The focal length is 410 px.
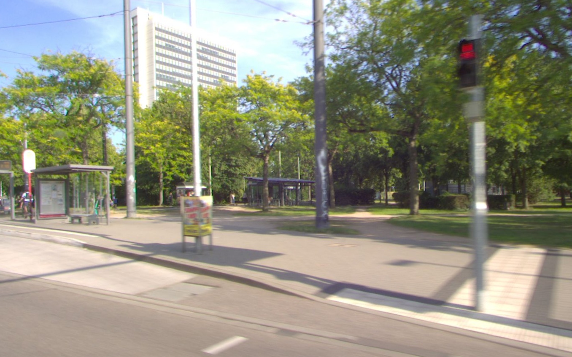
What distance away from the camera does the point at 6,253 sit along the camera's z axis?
1144cm

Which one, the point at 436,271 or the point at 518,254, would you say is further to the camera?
the point at 518,254

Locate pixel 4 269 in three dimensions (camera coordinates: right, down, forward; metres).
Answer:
(-5.93, 1.86, 9.15)

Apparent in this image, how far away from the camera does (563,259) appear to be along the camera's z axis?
7.64 meters

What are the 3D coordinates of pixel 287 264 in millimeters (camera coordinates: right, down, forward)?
(39, 1597, 7966)

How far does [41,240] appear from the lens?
1421 centimetres

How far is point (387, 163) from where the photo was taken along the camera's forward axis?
152 feet

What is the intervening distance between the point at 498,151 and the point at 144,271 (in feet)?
107

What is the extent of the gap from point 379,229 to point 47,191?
15792 mm

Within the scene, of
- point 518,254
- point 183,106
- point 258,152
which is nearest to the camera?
point 518,254

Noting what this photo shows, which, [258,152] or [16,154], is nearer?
[258,152]

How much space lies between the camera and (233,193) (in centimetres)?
6615

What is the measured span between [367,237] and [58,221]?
15.9 metres

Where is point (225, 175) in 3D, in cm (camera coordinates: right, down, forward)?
(-891, -32, 6245)

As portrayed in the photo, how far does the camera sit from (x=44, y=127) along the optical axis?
29.4 m

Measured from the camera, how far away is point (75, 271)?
862cm

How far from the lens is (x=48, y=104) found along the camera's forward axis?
28358mm

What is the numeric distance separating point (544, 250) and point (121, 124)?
88.1 ft

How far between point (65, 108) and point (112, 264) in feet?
76.5

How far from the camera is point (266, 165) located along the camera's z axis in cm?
3443

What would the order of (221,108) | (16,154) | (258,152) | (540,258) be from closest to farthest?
(540,258) < (221,108) < (258,152) < (16,154)

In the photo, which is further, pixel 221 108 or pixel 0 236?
pixel 221 108

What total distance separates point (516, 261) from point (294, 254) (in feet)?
14.9
